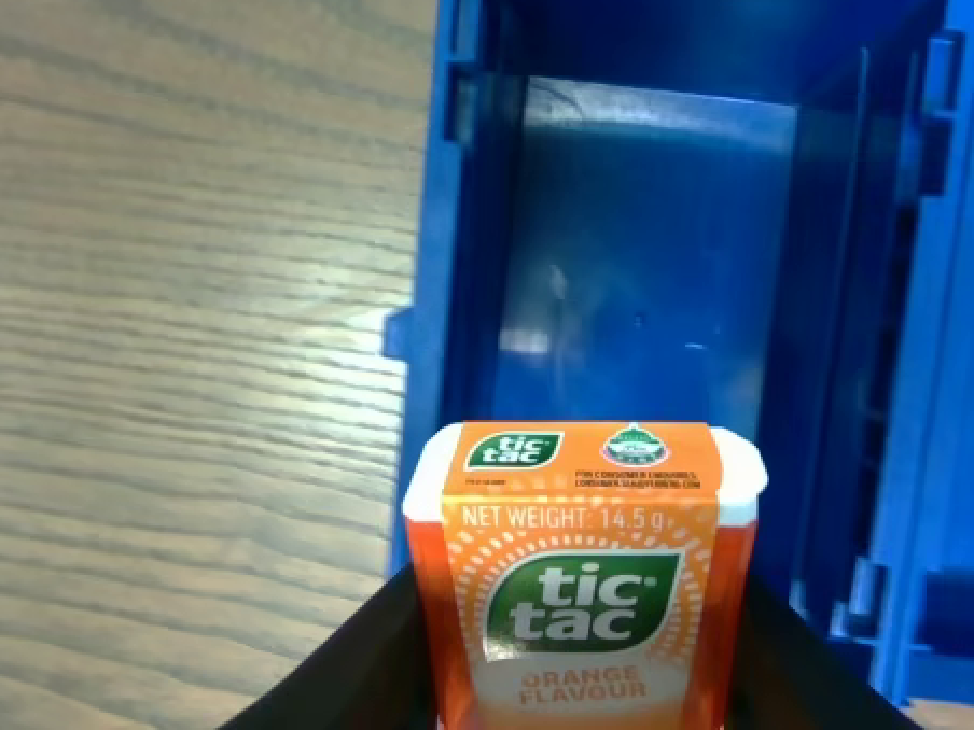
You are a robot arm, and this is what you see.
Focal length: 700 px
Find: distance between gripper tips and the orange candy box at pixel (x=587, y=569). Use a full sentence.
Distance from the claw tips to the orange candy box at pixel (x=587, y=569) is estimated at 2.4 cm.
